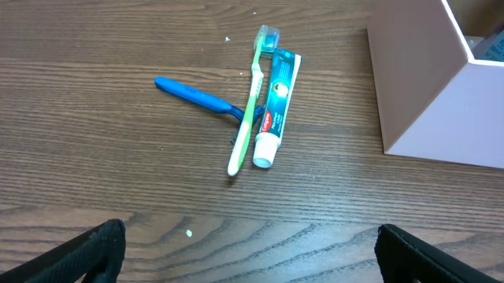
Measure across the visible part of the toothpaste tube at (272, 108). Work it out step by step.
True size ~ 2.0 cm
Endpoints: (264, 106), (286, 112)
Apparent size = sqrt((286 - 264)**2 + (112 - 106)**2) = 23 px
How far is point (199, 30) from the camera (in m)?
0.31
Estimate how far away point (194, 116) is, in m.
0.24
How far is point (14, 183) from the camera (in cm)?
20.4
